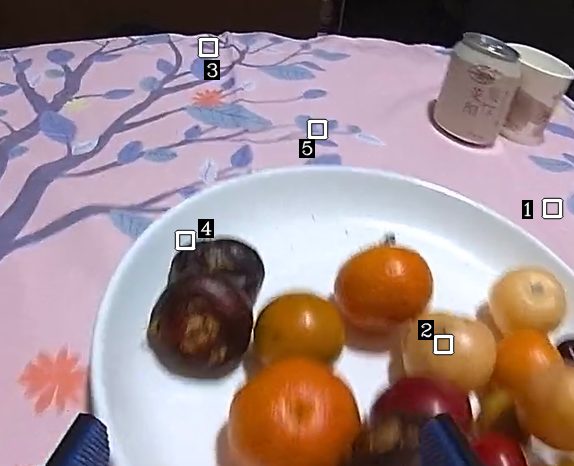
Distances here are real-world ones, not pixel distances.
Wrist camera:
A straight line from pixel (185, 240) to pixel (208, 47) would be 32.1 cm long.
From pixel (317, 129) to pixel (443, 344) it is 24.5 cm.
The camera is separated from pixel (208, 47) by 50.2 cm.
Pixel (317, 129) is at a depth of 40.9 cm.
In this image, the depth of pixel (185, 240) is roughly 24.8 cm.
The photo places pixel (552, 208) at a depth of 38.9 cm.
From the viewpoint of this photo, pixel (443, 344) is 20.4 cm away.
